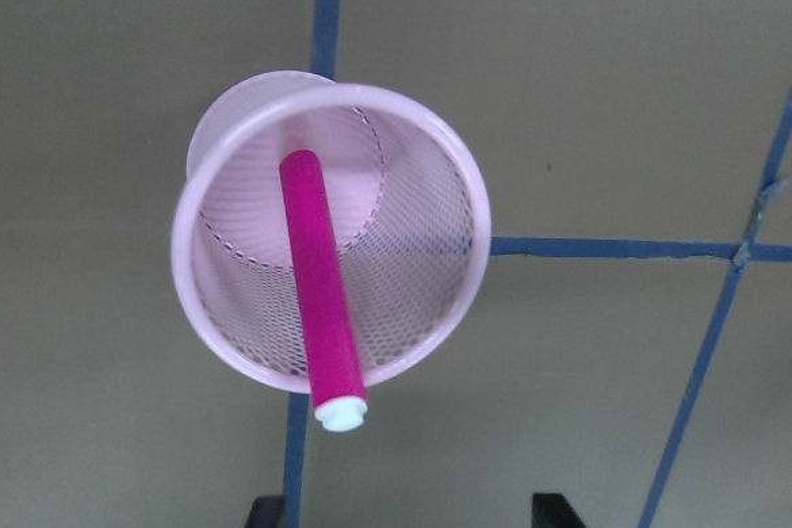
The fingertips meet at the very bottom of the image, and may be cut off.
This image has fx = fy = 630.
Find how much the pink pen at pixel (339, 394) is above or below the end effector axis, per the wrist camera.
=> 36 millimetres up
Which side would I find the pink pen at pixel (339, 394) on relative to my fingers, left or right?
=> Left
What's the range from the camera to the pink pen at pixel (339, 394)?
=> About 151 millimetres
